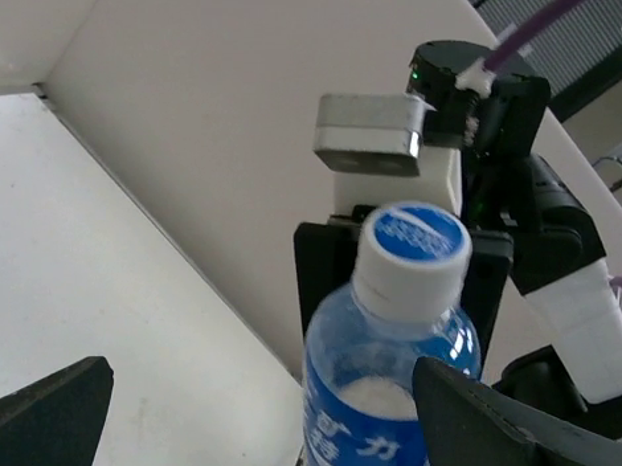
**Question:** Work out how far the gripper fingertips are from the blue-and-white cap.
**Answer:** 5.5 centimetres.

**Question:** How far are the tips of the gripper jaws from the bottle?
**Answer:** 4.5 centimetres.

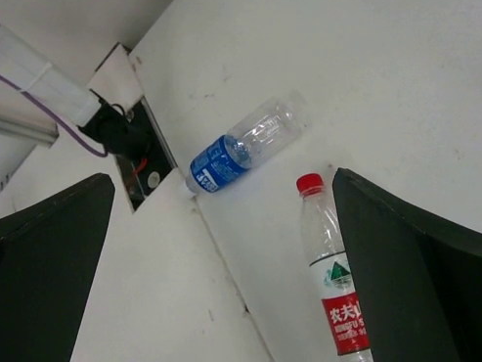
**Question:** Work out how far the gripper fingertips are from the bottle @ (271, 127).
**Answer:** 42.9 centimetres.

**Question:** How far are the tips of the gripper jaws from the label @ (215, 168)?
**Answer:** 39.6 centimetres.

